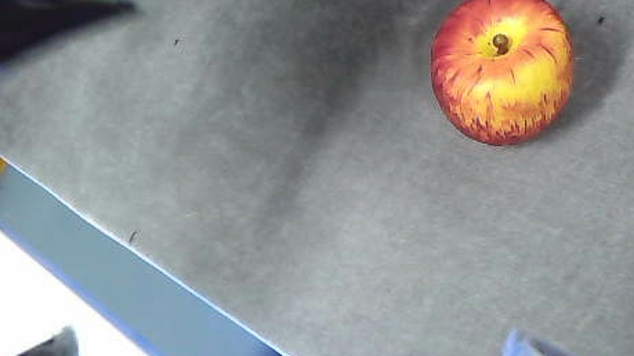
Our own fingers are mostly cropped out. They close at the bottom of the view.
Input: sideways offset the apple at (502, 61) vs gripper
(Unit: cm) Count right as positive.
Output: 9.8
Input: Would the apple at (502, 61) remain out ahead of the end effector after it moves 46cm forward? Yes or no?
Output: No
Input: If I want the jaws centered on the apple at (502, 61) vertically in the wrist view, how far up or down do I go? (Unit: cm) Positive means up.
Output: 3.9
